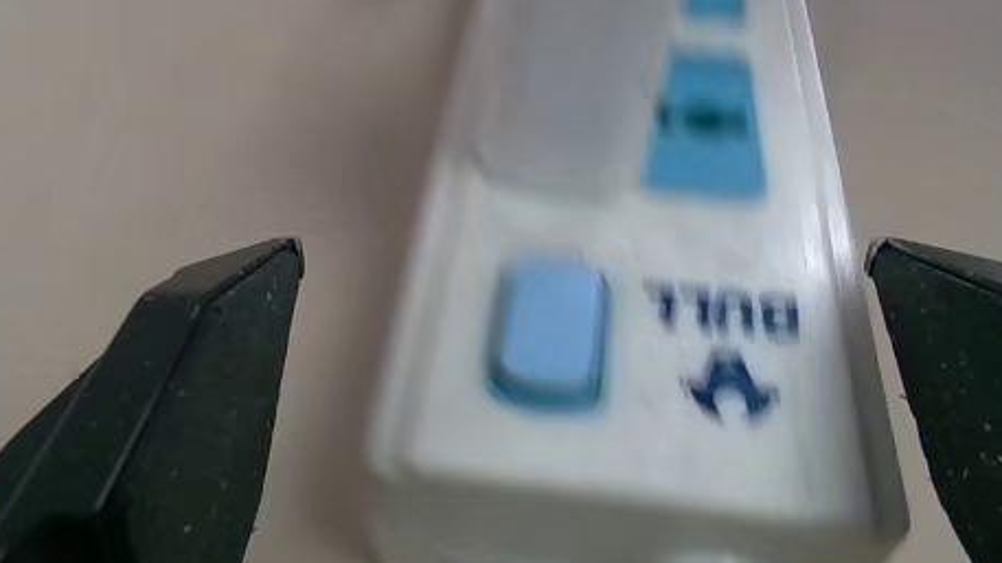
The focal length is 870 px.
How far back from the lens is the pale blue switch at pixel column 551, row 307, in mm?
98 millimetres
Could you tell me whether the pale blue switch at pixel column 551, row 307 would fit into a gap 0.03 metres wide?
Yes
